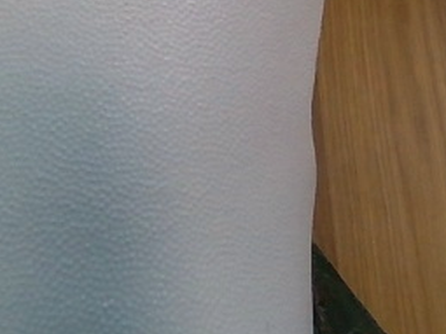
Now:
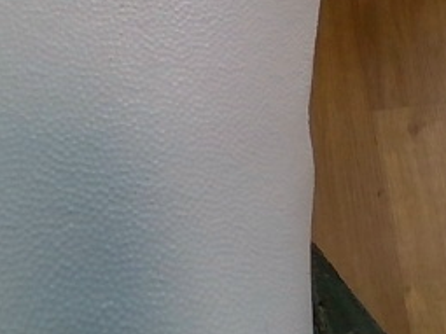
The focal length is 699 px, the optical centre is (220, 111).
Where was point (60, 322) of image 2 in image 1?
moved
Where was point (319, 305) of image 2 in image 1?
on the gripper
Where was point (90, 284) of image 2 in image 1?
moved
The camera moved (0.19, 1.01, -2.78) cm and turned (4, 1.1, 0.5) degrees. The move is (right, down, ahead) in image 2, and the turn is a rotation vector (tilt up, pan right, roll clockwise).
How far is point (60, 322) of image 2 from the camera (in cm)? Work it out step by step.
In image 1: it moved, so can't triangulate
Estimated depth ≈ 6.1 cm
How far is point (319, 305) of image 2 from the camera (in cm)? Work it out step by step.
In image 1: it moves with the camera, so can't triangulate
Estimated depth ≈ 7.2 cm
